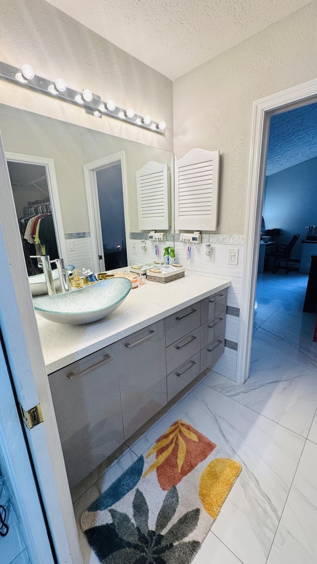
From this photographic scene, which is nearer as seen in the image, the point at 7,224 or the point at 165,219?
the point at 7,224

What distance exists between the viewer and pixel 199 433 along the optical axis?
1.50m

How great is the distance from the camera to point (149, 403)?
1309mm

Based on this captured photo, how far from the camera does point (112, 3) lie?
1.15 metres

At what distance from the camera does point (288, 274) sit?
5652mm

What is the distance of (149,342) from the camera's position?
122 cm

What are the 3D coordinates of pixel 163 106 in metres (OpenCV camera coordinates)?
(0.04, -1.38, 1.79)

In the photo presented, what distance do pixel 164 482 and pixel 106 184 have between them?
1.84m

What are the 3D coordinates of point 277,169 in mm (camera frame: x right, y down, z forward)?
(3132, -2962, 6027)

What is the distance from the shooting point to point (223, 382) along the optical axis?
197 cm

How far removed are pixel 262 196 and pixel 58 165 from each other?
52.6 inches

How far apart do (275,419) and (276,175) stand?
6.76 metres

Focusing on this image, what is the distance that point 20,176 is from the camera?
1.16 meters

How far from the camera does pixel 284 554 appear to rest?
945 millimetres

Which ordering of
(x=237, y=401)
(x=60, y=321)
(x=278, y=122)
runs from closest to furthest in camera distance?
(x=60, y=321) < (x=237, y=401) < (x=278, y=122)

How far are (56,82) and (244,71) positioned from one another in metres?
1.15

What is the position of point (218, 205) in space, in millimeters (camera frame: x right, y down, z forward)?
(460, -581, 1743)

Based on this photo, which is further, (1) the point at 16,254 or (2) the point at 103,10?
(2) the point at 103,10

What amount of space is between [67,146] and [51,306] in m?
0.95

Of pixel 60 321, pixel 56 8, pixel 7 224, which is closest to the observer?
pixel 7 224

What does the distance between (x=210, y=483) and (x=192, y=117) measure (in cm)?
240

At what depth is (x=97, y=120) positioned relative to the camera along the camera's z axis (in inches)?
55.9

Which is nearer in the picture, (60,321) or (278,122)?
(60,321)
